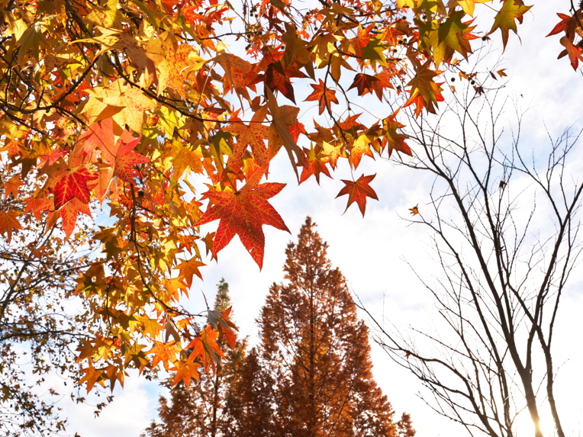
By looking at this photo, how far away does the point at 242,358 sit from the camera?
20466 millimetres

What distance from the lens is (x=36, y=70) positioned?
5.38ft

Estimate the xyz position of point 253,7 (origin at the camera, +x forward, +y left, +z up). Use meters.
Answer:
(2.86, 0.24, 1.37)

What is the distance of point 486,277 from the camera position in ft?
11.2

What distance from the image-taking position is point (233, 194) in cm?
139

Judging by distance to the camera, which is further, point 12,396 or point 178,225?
point 12,396

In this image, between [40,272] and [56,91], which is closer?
[56,91]

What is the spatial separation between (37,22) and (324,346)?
46.4ft

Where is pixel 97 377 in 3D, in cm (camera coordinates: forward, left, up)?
(278, 119, -97)

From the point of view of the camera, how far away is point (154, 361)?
9.25ft

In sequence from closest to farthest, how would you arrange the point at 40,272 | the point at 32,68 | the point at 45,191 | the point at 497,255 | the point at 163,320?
the point at 45,191
the point at 32,68
the point at 163,320
the point at 497,255
the point at 40,272

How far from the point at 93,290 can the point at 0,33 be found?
4.89 feet

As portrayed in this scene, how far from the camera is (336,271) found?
53.4 ft

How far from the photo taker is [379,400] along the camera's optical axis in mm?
14853

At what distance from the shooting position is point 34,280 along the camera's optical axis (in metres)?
7.99

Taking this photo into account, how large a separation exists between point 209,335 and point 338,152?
1.24 m

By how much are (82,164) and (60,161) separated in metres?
0.09

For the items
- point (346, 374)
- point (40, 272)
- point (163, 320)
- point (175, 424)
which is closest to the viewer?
point (163, 320)

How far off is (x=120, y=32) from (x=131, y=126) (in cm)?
26

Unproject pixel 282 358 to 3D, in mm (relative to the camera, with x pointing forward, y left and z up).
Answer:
(14446, 277, -4471)

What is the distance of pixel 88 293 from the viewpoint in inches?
111

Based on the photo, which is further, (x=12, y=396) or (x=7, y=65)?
(x=12, y=396)

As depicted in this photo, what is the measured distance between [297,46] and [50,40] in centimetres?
181
